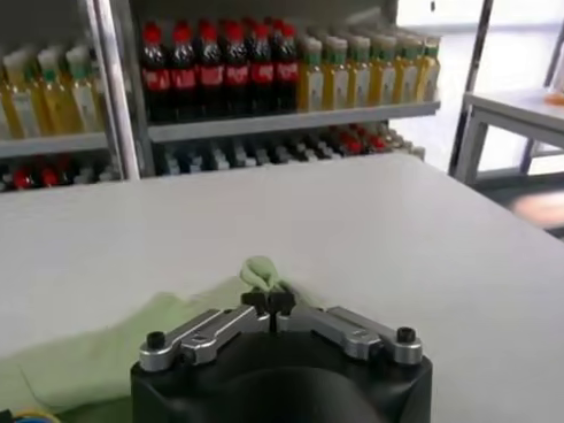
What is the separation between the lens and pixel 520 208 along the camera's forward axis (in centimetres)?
212.7

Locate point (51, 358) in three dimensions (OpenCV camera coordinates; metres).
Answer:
(-0.163, 0.103, 0.253)

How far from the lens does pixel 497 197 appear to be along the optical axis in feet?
7.367

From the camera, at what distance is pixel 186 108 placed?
1.040 metres

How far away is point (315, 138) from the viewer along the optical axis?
52.99 inches

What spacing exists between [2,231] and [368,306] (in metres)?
0.399

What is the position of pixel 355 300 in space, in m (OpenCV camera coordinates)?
(0.061, 0.074, 0.316)

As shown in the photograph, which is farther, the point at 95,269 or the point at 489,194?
the point at 489,194

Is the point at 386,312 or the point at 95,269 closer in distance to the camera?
the point at 386,312

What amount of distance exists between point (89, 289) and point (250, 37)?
898mm

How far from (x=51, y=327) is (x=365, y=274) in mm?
267

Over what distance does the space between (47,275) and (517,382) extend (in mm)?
385

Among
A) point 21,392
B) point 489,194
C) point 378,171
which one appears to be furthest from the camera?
point 489,194

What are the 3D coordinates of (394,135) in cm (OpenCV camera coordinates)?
(40.9, -27.9, 140.1)

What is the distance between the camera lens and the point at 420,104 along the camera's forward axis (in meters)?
1.201

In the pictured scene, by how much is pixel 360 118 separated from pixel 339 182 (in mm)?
693

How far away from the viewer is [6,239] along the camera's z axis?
0.388m

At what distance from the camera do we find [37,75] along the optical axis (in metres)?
0.935

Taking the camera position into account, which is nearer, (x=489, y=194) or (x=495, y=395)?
(x=495, y=395)

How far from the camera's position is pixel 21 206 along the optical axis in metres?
0.458

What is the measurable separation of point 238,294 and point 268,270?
1.39 inches

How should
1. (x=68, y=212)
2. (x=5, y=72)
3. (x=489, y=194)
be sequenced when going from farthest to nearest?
(x=489, y=194), (x=5, y=72), (x=68, y=212)

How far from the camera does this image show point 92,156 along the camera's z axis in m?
1.194
